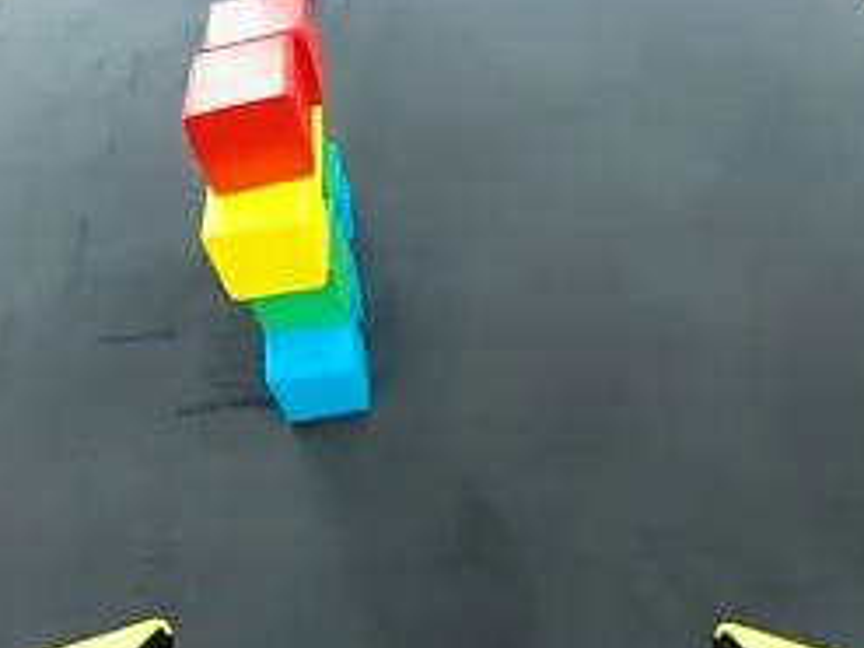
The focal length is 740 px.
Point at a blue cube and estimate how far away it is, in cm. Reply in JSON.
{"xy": [316, 366], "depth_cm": 24.1}
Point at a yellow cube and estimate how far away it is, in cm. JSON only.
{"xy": [271, 236], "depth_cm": 19.7}
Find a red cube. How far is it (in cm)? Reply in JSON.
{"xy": [246, 113], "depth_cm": 18.2}
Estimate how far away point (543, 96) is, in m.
0.342
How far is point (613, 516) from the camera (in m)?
0.233
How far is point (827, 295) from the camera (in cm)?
26.7
